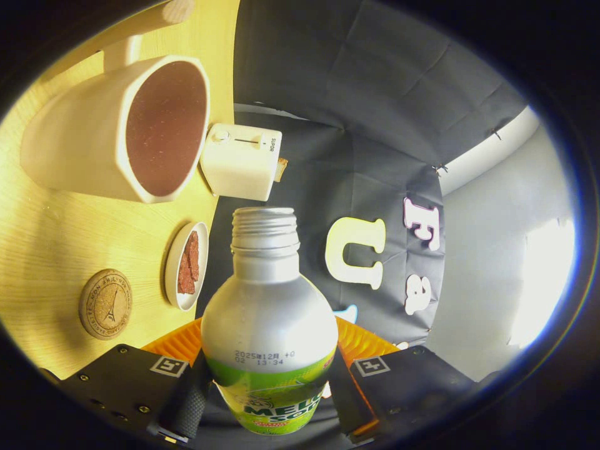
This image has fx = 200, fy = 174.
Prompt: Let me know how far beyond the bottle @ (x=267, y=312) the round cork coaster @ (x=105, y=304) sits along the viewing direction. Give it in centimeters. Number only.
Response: 3.0

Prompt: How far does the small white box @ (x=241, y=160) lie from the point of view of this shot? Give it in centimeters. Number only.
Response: 34.7

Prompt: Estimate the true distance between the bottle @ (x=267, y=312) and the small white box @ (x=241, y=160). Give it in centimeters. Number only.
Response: 33.8

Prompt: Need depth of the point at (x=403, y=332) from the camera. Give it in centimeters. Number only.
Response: 79.4

